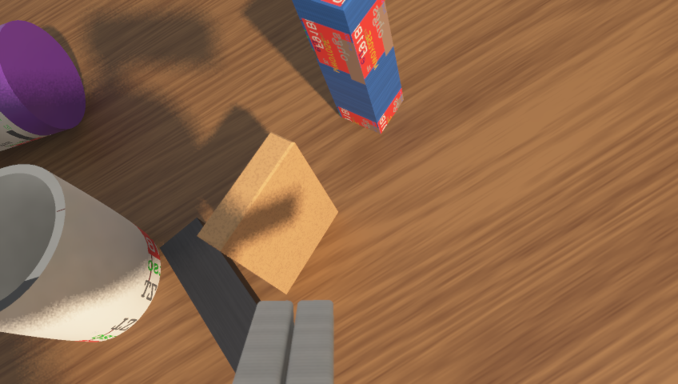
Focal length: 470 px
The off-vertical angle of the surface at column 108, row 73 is 90 deg.
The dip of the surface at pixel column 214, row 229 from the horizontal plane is 0 deg.
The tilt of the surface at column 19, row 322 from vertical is 0 deg.
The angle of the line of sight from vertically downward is 28 deg.
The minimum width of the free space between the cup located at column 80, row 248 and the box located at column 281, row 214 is 62 mm.
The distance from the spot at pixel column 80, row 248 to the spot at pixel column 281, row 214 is 88 mm.
